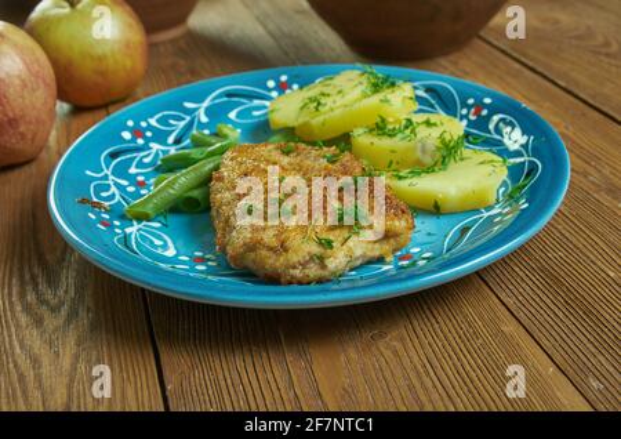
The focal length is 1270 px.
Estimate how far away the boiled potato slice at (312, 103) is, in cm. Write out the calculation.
Edge pixels: (268, 119), (368, 77)
Actual size ~ 5.6 cm
Size in the image = sqrt((368 - 268)**2 + (119 - 77)**2) = 108 px
Distance = focal length * actual size / size in the image = 1270 * 5.6 / 108 = 65.9 cm
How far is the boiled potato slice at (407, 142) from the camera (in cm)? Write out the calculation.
Edge pixels: (351, 148), (463, 135)
Actual size ~ 5.5 cm
Size in the image = sqrt((463 - 351)**2 + (148 - 135)**2) = 113 px
Distance = focal length * actual size / size in the image = 1270 * 5.5 / 113 = 61.8 cm
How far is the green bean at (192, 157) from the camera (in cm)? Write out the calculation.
Edge pixels: (158, 168), (235, 142)
Actual size ~ 4.0 cm
Size in the image = sqrt((235 - 158)**2 + (168 - 142)**2) = 81 px
Distance = focal length * actual size / size in the image = 1270 * 4.0 / 81 = 62.7 cm
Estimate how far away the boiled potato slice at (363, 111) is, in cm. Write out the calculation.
Edge pixels: (302, 139), (415, 94)
Actual size ~ 6.0 cm
Size in the image = sqrt((415 - 302)**2 + (139 - 94)**2) = 122 px
Distance = focal length * actual size / size in the image = 1270 * 6.0 / 122 = 62.5 cm
